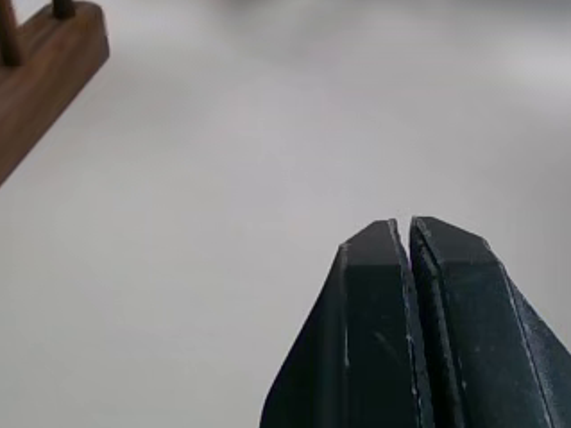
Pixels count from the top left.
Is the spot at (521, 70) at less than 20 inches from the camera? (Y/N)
Y
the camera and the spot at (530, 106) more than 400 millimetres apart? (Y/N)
N
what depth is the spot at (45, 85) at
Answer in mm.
234 millimetres
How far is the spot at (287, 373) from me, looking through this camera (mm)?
72 millimetres
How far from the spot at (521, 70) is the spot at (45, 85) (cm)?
17.9 centimetres
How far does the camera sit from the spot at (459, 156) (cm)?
22.9 centimetres
